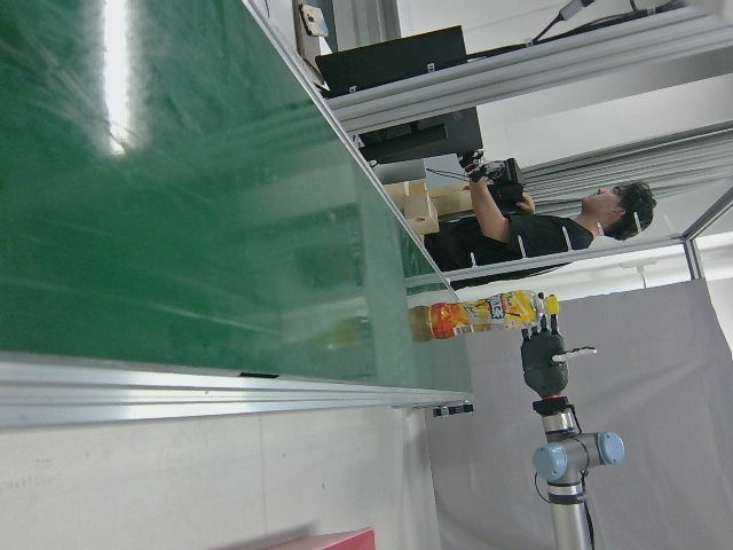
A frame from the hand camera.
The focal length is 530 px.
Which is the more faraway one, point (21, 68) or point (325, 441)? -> point (325, 441)
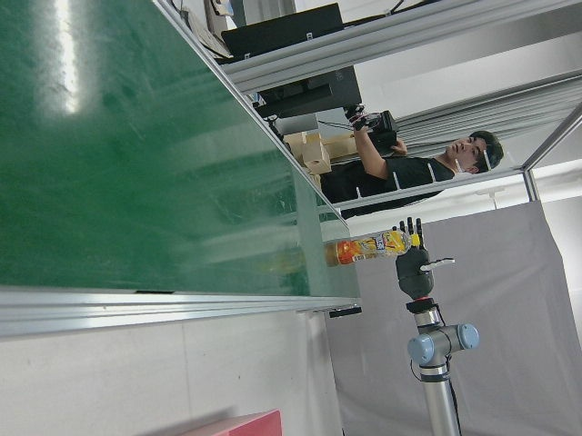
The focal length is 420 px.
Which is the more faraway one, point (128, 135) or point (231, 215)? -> point (231, 215)
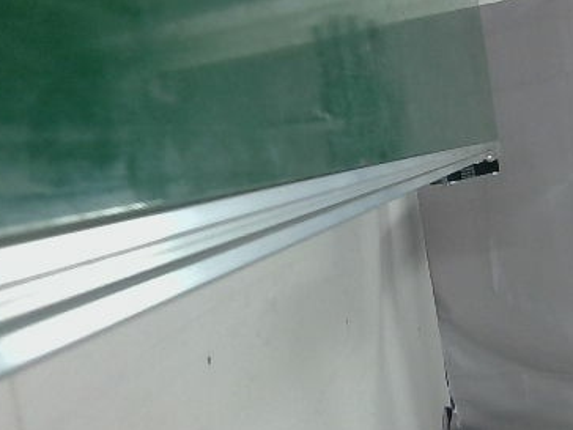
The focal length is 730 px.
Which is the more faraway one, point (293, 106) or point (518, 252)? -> point (518, 252)
